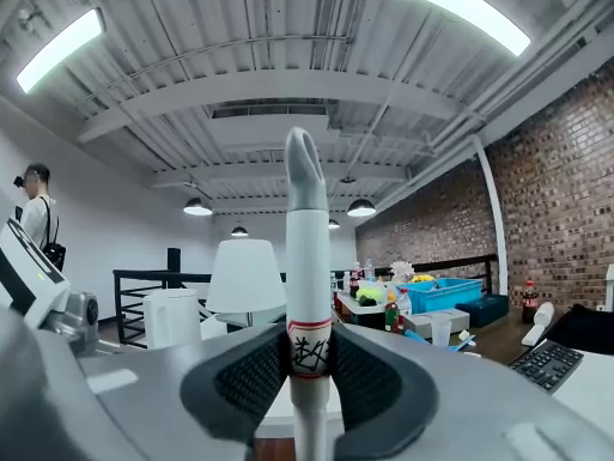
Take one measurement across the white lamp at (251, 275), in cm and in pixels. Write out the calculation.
True span ≈ 17.2 cm
Opposite edges: (244, 312), (258, 240)
Span in pixels = √((258 − 244)² + (312 − 240)²) = 73 px
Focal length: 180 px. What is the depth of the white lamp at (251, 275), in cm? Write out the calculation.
Depth = focal length × true span / span in pixels = 180 × 17.2 / 73 = 42.4 cm
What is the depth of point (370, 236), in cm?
533.7
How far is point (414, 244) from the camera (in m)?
3.384
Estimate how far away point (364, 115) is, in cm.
214.6
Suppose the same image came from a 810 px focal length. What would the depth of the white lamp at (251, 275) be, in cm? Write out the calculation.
Depth = focal length × true span / span in pixels = 810 × 17.2 / 73 = 190.8 cm
